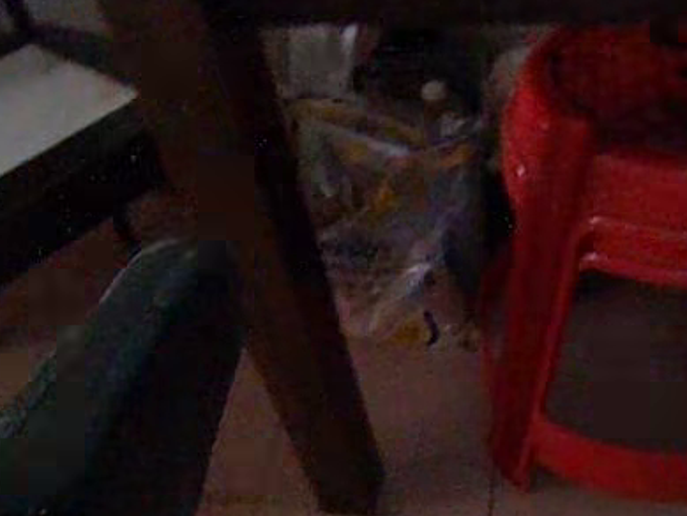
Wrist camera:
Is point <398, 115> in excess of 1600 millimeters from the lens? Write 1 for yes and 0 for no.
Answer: 0
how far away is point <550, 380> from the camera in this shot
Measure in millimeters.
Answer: Roughly 704 millimeters.
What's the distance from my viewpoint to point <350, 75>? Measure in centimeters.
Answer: It's about 95.3 centimeters away.
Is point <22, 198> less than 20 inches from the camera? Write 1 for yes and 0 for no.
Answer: 0
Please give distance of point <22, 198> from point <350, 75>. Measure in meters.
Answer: 0.438 meters or so.
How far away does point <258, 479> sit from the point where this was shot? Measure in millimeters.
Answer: Point <258, 479> sits about 914 millimeters away.
